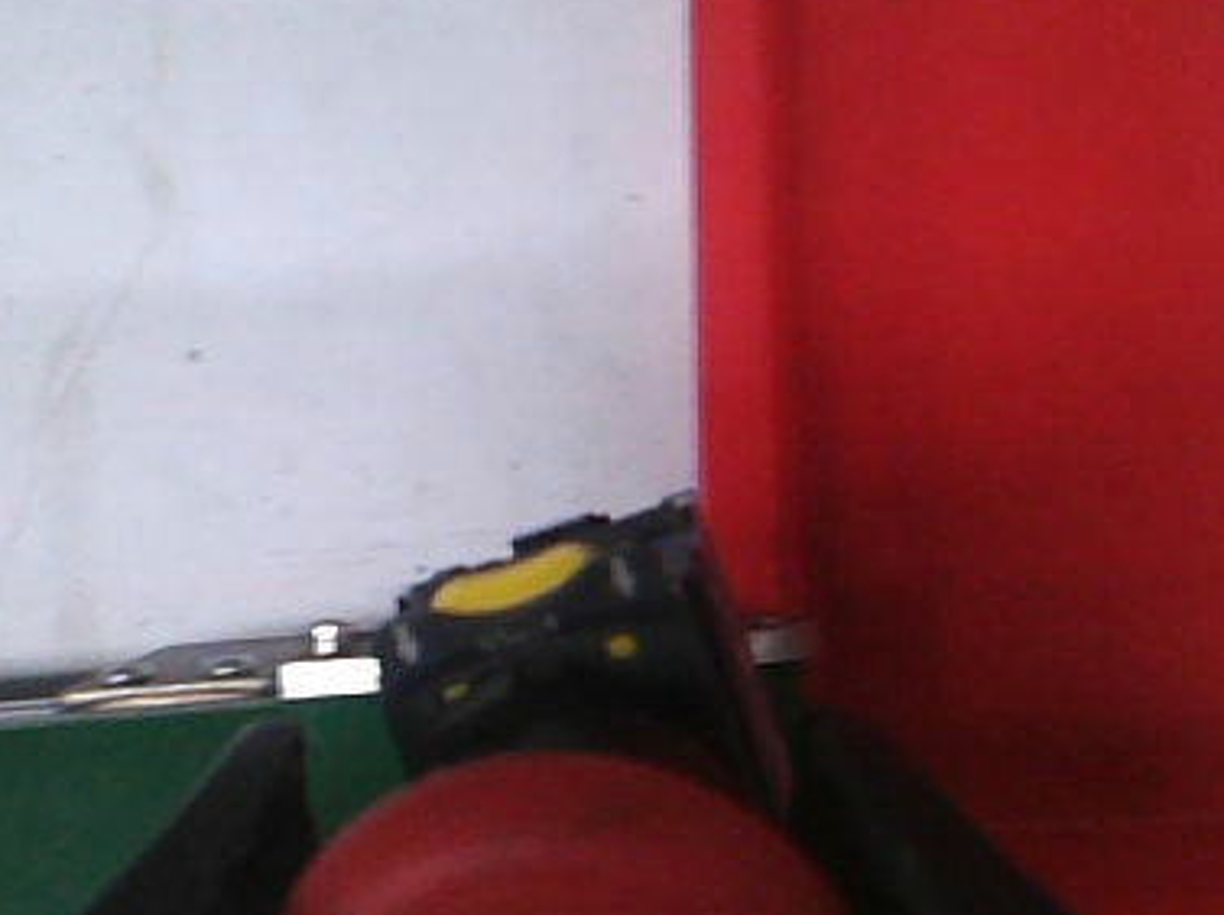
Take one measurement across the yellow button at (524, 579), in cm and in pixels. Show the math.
Real size ≈ 1.2 cm
Edges: (433, 608), (588, 560)
Size in the image = √((588 - 433)² + (608 - 560)²) = 162 px
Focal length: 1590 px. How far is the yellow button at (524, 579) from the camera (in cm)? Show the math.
Depth = focal length · real size / size in the image = 1590 · 1.2 / 162 = 11.8 cm
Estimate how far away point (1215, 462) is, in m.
0.30
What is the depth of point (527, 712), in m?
0.11
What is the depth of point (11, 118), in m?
0.31
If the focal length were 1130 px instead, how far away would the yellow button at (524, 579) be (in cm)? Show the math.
Depth = focal length · real size / size in the image = 1130 · 1.2 / 162 = 8.4 cm
